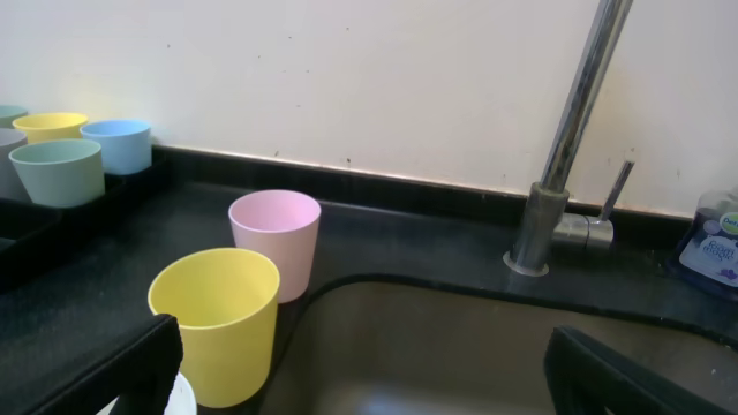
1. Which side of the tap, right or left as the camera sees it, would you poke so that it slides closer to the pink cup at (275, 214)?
right
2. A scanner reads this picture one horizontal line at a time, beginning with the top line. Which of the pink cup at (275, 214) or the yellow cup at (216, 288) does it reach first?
the pink cup
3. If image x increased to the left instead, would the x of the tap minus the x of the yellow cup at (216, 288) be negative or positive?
negative
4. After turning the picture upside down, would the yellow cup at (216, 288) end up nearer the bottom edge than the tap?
no
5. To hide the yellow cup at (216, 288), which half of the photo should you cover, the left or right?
left
